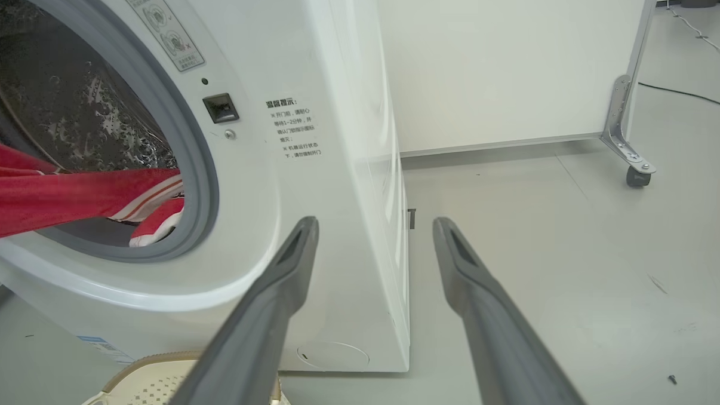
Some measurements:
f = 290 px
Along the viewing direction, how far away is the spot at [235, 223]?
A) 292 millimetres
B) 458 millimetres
A

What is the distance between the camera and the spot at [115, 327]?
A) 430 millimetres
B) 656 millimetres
A

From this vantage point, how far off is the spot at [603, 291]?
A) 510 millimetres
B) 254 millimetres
A

